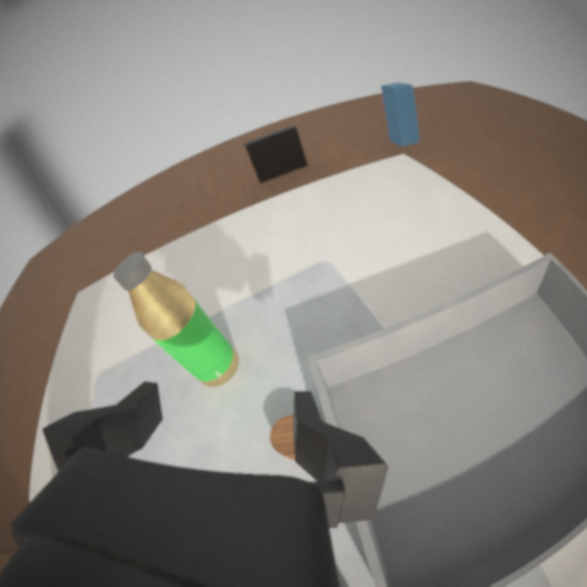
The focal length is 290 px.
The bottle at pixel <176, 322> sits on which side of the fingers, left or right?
Left.
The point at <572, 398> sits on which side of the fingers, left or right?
Right.
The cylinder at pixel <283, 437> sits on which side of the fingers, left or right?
Right.
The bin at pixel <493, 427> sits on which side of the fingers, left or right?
Right.
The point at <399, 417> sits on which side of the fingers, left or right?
Right.
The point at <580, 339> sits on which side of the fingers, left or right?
Right.
